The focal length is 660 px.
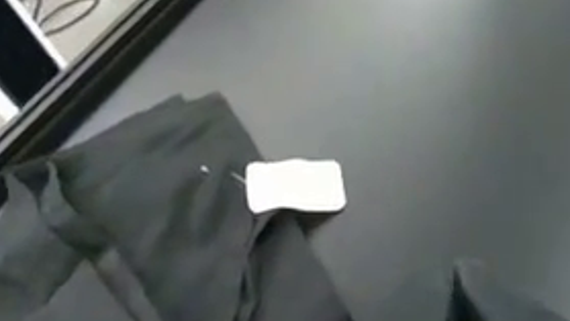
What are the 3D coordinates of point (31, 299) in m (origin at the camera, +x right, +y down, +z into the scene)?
(-0.121, 0.068, 0.344)

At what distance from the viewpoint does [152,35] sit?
512 millimetres

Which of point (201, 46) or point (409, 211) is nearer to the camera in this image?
point (409, 211)

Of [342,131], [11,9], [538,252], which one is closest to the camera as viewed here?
[538,252]

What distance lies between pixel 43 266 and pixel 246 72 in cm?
17.5

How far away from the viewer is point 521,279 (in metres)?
0.280

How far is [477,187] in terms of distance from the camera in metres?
0.320

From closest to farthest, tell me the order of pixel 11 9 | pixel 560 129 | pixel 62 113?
pixel 560 129, pixel 62 113, pixel 11 9

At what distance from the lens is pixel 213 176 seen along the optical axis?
36.5cm

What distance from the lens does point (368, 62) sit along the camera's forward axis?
41.2 cm

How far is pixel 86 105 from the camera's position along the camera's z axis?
0.480 m

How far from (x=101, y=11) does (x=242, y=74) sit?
81.48 inches

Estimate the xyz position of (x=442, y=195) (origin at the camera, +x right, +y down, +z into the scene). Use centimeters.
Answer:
(8.0, 1.7, 32.5)

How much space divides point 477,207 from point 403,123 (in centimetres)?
7.5

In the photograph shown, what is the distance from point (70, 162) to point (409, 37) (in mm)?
221

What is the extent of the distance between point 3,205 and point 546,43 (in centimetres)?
34.6

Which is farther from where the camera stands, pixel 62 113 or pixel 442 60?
pixel 62 113

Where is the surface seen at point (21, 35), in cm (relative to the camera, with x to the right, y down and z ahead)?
(-50.4, -24.3, 138.5)

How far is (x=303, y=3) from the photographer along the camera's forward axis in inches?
18.92

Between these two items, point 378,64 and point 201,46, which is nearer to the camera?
point 378,64

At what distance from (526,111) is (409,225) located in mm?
92

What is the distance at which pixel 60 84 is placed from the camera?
48.1cm

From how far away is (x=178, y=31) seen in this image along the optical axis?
50.9 centimetres
